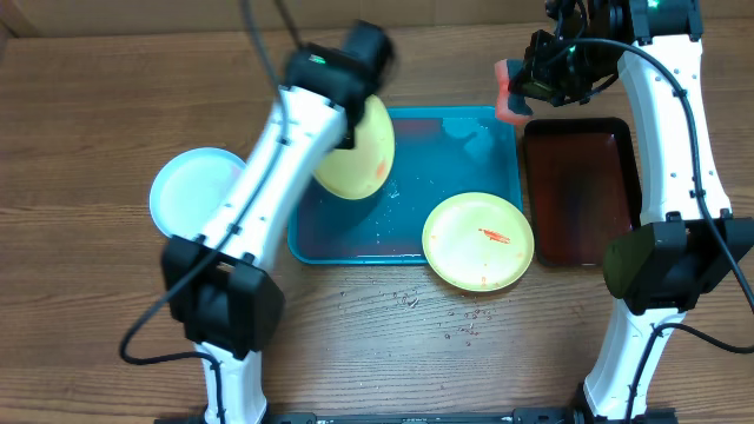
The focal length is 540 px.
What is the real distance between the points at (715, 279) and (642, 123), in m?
0.17
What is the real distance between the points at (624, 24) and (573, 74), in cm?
12.6
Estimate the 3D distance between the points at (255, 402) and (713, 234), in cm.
53.7
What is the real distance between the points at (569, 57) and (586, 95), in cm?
8.2
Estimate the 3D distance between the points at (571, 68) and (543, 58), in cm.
4.3
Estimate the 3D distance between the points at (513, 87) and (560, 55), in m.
0.11
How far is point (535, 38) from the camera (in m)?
0.67
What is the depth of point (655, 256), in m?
0.48
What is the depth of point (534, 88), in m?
0.69
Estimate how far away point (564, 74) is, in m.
0.66
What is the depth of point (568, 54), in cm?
64.7
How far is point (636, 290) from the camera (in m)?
0.53
